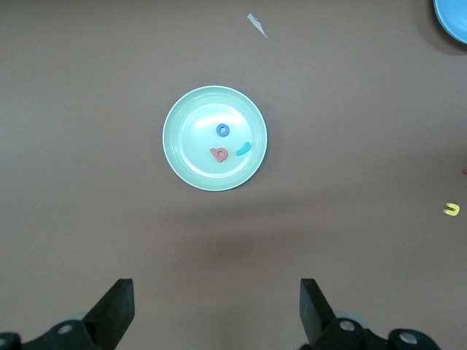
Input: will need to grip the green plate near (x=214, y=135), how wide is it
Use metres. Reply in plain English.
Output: Best guess: 0.195 metres.
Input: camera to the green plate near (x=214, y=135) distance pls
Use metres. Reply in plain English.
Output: Looks like 0.550 metres.
